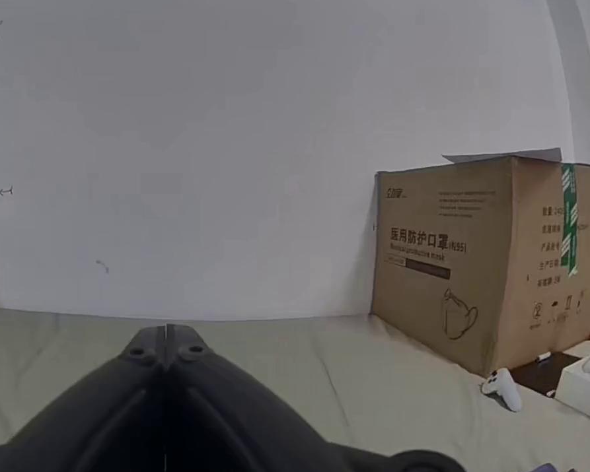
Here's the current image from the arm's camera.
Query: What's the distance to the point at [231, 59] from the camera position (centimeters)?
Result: approximately 112.9 centimeters
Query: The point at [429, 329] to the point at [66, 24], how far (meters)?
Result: approximately 1.473 meters
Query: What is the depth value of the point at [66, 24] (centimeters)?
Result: approximately 92.0 centimeters
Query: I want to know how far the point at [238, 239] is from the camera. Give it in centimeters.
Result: approximately 119.2 centimeters
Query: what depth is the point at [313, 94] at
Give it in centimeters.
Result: approximately 123.8 centimeters
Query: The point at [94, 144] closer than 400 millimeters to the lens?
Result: no
